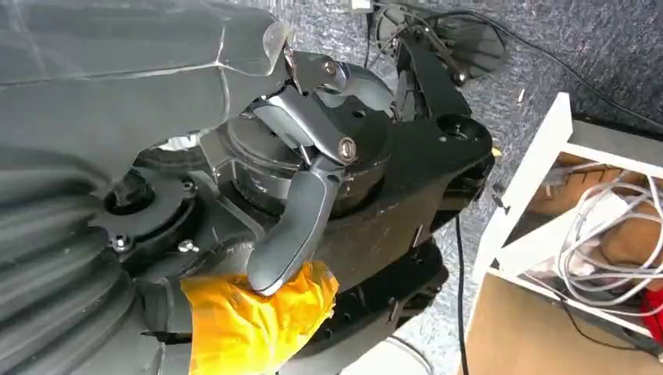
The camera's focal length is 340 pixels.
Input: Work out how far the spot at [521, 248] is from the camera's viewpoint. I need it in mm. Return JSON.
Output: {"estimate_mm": 633}
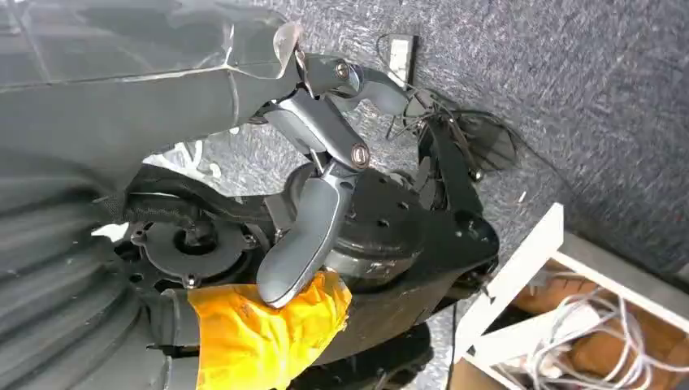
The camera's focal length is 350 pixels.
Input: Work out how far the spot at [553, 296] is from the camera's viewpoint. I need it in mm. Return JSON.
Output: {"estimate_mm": 681}
